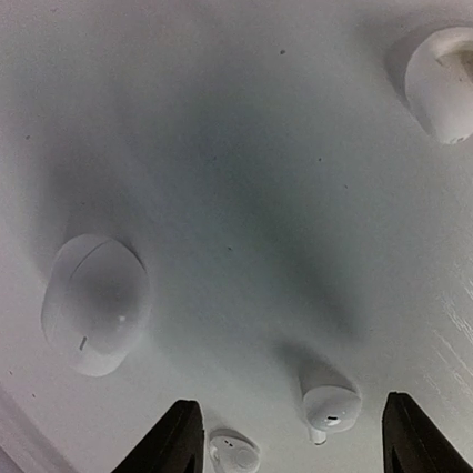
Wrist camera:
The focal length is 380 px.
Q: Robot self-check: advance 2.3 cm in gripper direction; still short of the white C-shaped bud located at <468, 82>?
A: nope
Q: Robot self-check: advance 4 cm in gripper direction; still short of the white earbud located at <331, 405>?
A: nope
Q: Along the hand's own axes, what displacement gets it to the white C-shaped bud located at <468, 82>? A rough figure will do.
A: right: 4 cm; up: 8 cm; forward: 1 cm
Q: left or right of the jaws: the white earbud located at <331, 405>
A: right
